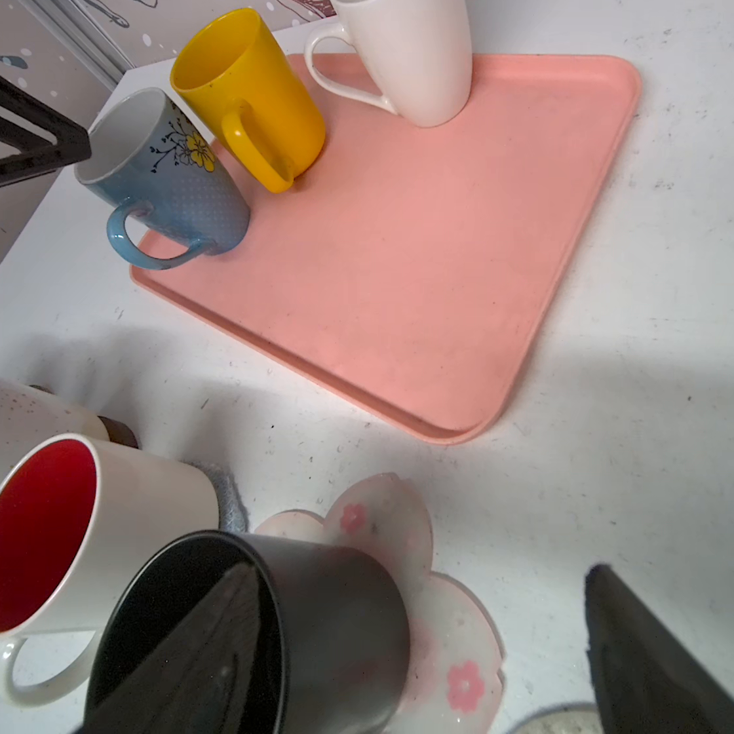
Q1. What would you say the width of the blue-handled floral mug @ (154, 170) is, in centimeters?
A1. 8.7 cm

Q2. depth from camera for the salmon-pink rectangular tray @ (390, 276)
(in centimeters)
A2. 30.3 cm

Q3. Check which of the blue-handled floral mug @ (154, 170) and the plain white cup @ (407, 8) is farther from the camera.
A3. the blue-handled floral mug

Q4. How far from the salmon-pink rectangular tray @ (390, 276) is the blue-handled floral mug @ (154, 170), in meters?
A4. 0.181 m

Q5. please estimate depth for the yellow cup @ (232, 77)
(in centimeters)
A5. 30.3 cm

